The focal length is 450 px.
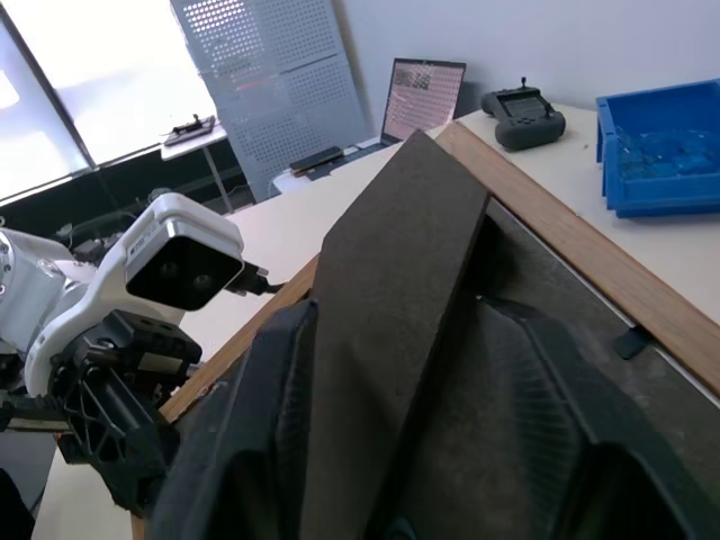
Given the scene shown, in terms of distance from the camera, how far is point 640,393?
0.263 ft

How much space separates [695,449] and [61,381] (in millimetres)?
199

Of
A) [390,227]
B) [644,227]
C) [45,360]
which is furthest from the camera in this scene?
[644,227]

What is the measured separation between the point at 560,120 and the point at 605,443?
613mm

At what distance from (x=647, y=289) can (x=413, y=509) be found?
67 millimetres

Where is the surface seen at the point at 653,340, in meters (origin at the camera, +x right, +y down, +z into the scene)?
(0.058, 0.014, 0.086)

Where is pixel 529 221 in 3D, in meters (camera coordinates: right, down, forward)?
(0.044, -0.012, 0.110)

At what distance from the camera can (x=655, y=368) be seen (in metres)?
0.08

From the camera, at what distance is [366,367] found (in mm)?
107

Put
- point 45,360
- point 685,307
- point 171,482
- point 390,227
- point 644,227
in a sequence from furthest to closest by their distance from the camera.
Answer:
1. point 644,227
2. point 45,360
3. point 390,227
4. point 685,307
5. point 171,482

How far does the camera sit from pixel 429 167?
0.401 ft

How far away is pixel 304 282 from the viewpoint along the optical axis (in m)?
0.16

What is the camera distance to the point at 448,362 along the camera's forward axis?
10.0cm

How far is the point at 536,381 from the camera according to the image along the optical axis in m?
0.07

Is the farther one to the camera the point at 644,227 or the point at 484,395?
the point at 644,227

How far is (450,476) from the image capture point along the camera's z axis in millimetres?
92

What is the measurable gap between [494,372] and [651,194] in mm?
379

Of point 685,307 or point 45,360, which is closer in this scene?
point 685,307

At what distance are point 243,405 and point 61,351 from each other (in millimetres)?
155

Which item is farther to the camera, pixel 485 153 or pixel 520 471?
pixel 485 153

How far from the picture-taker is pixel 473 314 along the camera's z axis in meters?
0.10

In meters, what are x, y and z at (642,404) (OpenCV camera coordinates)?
(0.052, 0.024, 0.079)

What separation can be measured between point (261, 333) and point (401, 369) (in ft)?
0.12
